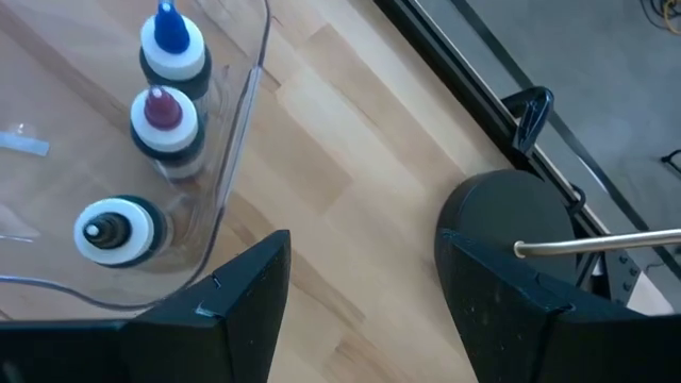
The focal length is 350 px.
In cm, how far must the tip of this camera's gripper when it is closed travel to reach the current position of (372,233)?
18.6

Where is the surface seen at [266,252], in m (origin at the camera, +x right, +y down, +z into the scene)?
(-0.018, 0.016, 0.087)

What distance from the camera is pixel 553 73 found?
1.739 meters

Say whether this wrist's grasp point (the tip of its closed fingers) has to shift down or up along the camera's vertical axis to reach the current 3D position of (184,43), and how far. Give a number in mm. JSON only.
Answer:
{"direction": "up", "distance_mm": 86}

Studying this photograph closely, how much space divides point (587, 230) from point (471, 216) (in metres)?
0.163

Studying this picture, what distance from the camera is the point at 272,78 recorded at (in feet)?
0.910

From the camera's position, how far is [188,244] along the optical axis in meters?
0.241

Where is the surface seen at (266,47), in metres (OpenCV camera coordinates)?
(-0.058, -0.115, 0.278)

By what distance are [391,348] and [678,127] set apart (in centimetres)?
274.5

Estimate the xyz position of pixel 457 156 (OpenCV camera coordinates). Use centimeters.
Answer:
(11.4, -3.3, 33.5)

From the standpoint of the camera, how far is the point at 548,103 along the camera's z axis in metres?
0.330

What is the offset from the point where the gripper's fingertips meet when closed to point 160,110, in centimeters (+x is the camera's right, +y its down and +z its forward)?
(-8.3, -5.1, 3.1)

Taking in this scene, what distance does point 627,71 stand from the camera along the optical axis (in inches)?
77.35

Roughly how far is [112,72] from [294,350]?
0.777 ft

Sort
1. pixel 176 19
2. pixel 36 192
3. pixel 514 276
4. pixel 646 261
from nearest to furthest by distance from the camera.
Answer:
1. pixel 514 276
2. pixel 176 19
3. pixel 36 192
4. pixel 646 261

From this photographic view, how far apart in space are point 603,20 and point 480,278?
255.9 centimetres

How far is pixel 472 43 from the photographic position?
1.561m

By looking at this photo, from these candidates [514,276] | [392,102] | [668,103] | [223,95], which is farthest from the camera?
[668,103]

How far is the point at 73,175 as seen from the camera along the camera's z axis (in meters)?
0.221

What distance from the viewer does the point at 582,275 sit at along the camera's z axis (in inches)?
13.84

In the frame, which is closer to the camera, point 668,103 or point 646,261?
point 646,261

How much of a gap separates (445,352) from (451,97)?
0.239 m

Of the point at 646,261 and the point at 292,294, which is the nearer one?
the point at 292,294

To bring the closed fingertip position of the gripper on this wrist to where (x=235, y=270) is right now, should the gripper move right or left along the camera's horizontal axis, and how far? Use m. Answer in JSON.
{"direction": "left", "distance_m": 0.033}

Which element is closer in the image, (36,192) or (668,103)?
(36,192)

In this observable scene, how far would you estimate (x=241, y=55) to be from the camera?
270mm

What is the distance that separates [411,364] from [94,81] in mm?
323
